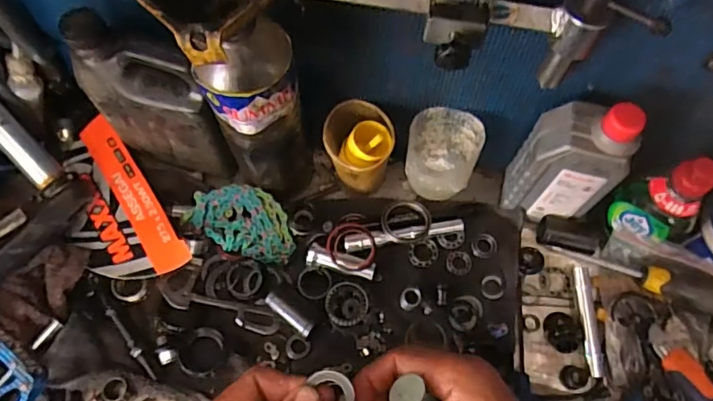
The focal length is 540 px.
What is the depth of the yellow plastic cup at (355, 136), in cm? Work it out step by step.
Edges: (358, 99), (358, 192)
Physical size ≈ 9.6 cm
Size in the image = 192 - 99 = 93 px
Distance from the camera = focal length · physical size / size in the image = 540 · 9.6 / 93 = 55.7 cm
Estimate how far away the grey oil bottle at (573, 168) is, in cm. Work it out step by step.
Edges: (500, 206), (644, 112)
Physical size ≈ 16.3 cm
Size in the image = √((644 - 500)² + (206 - 112)²) = 172 px
Distance from the camera = focal length · physical size / size in the image = 540 · 16.3 / 172 = 51.2 cm
